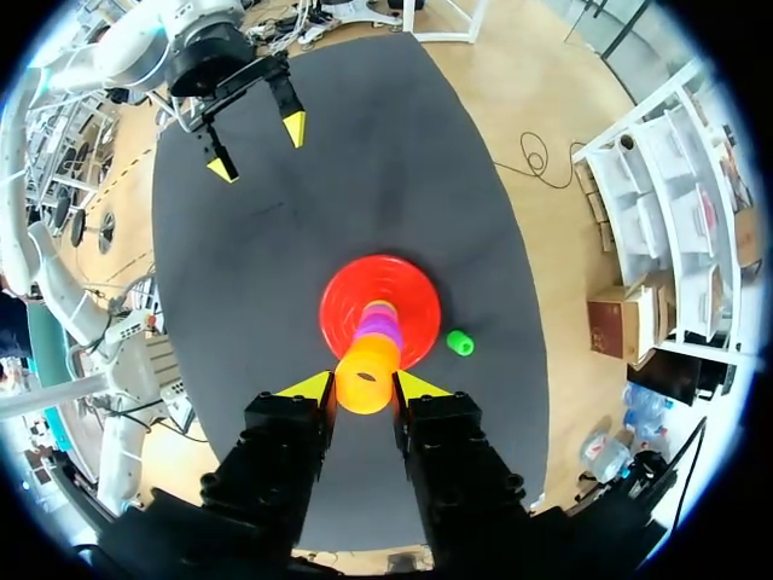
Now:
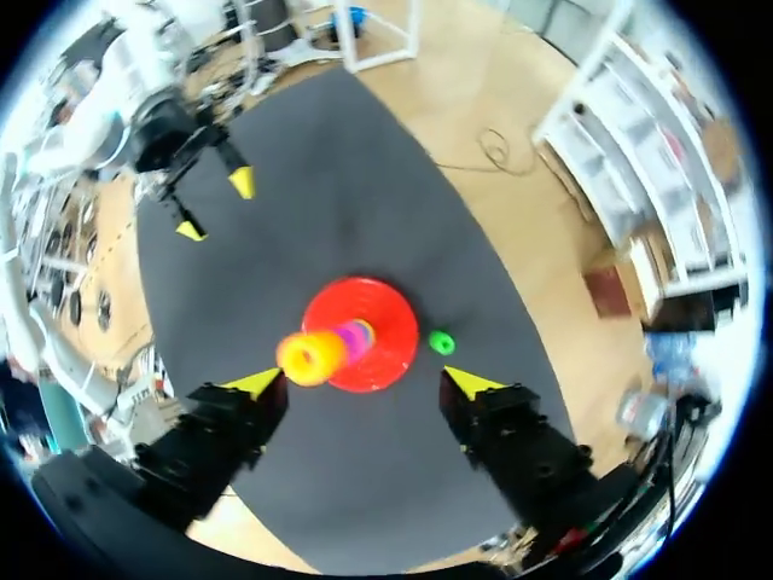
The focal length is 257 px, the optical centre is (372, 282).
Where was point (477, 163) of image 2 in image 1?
[516, 164]
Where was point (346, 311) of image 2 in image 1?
[372, 289]
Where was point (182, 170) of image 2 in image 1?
[226, 101]
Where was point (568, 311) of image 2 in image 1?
[566, 331]
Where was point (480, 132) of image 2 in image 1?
[523, 134]
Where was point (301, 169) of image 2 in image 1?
[352, 130]
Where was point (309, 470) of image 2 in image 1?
hidden
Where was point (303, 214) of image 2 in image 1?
[346, 178]
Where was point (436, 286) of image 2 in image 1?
[466, 284]
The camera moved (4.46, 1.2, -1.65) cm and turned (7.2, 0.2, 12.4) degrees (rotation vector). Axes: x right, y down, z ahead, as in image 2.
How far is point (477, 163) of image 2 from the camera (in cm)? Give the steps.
In image 1: (516, 164)
Lens distortion: too large to triangulate
Estimated depth ≈ 114.1 cm
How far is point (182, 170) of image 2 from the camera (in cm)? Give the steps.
In image 1: (226, 101)
Lens distortion: too large to triangulate
Estimated depth ≈ 23.9 cm
